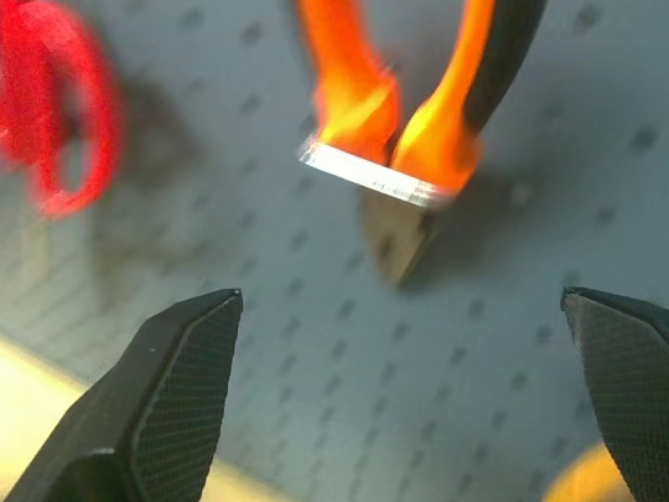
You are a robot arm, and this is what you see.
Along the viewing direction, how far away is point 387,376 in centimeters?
22.1 centimetres.
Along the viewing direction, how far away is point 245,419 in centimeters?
29.5 centimetres.
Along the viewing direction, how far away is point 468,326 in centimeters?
18.9 centimetres.
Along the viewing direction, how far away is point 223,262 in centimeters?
22.2 centimetres.
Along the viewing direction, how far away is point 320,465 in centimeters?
28.2 centimetres.
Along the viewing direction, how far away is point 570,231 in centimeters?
15.5 centimetres.
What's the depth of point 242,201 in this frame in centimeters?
19.9 centimetres.
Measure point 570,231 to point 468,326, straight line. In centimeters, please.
5.5 centimetres.
